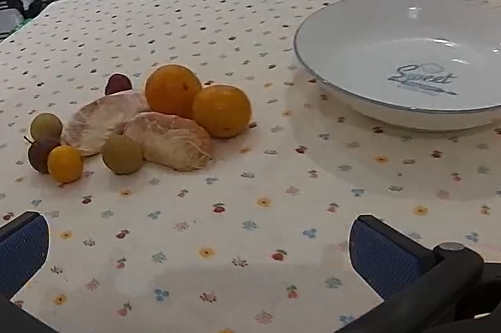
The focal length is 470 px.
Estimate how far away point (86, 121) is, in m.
0.352
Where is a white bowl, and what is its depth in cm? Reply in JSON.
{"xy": [430, 62], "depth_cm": 35.9}
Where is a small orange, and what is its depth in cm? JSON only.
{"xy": [223, 110], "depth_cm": 31.3}
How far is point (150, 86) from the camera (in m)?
0.352
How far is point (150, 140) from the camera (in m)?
0.321
